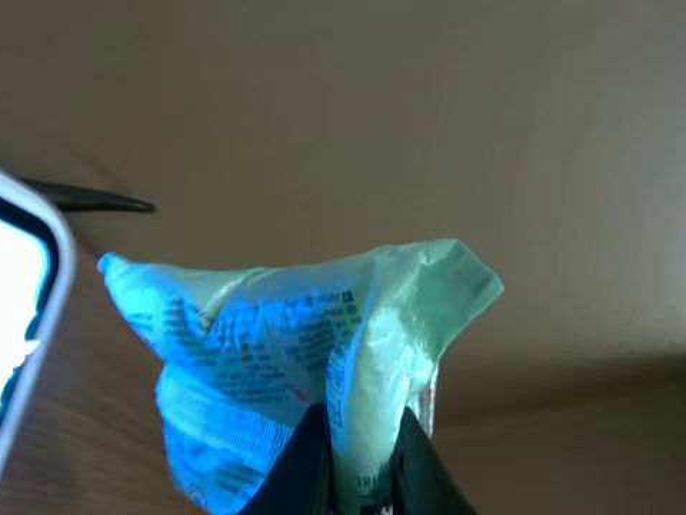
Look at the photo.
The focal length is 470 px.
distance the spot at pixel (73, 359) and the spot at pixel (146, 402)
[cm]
8

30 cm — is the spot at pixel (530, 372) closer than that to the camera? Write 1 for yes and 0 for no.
0

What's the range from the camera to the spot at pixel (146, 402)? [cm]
34

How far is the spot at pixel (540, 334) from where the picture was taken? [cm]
52

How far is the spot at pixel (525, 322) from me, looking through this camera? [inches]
19

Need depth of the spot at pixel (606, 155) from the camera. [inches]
11

